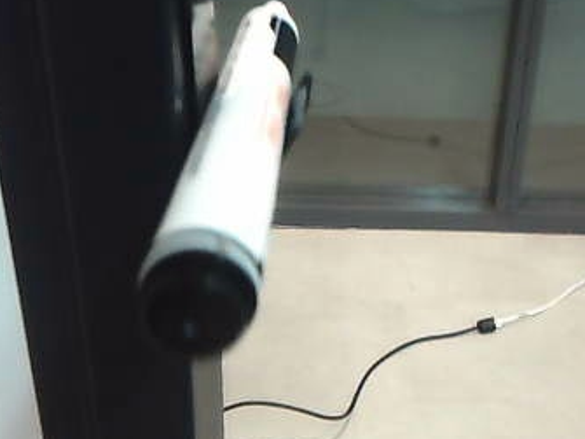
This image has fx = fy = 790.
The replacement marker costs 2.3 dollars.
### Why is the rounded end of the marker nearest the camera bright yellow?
It isn't yellow; it's black.

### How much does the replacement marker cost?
2.3 dollars

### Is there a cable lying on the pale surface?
Yes, there is.

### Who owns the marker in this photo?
The photo can't tell me that.

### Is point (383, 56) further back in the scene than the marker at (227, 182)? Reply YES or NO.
YES.

